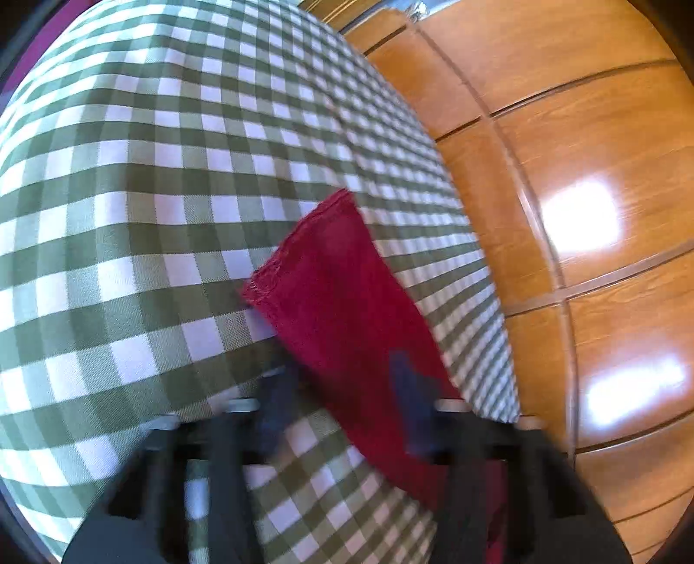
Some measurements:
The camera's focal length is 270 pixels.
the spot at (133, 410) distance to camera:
3 in
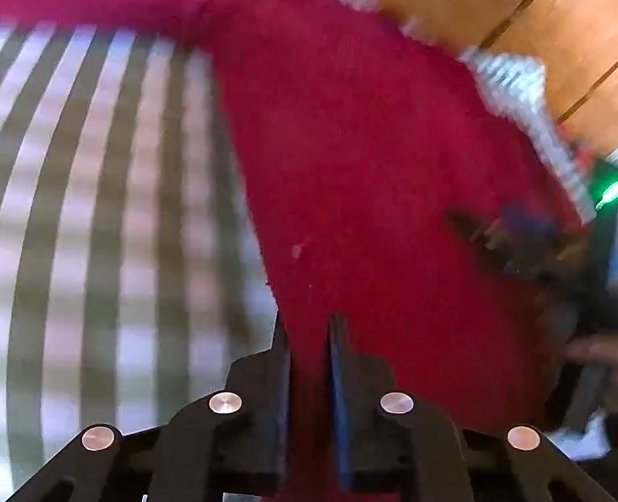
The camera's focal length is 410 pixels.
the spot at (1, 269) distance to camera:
4 in
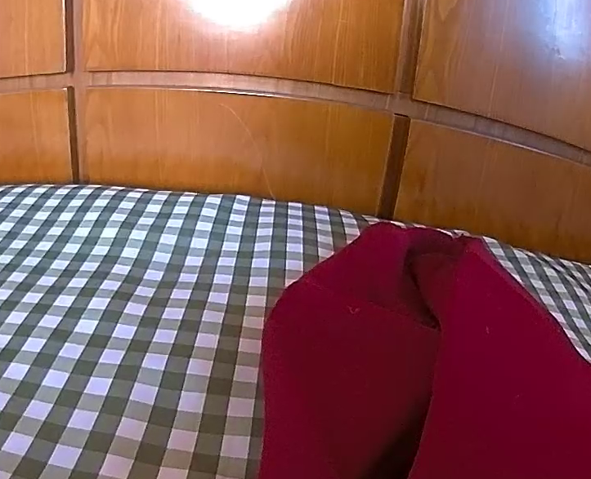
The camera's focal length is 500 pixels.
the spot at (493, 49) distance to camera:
21 in
